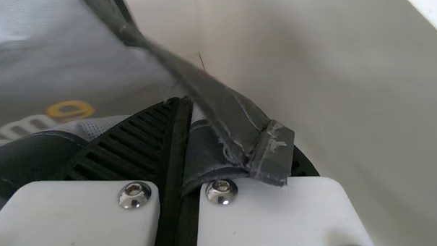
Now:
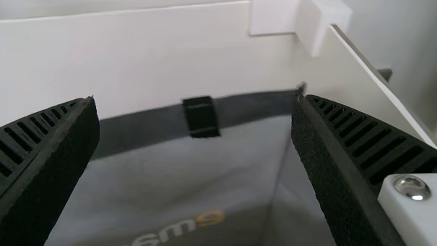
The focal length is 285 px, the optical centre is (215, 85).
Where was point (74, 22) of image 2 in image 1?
out of view
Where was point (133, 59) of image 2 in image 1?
out of view
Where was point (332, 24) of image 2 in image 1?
out of view
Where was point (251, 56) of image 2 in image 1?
out of view
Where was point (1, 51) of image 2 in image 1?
out of view
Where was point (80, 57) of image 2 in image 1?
out of view
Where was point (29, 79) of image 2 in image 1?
out of view
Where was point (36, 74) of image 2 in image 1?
out of view
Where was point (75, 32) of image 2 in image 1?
out of view
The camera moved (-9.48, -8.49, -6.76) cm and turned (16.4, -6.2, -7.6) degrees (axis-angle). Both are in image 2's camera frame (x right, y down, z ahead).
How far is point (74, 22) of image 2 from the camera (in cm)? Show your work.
In image 1: out of view, so can't triangulate
Estimated depth ≈ 36.6 cm
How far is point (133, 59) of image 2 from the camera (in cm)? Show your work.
In image 1: out of view, so can't triangulate
Estimated depth ≈ 41.3 cm
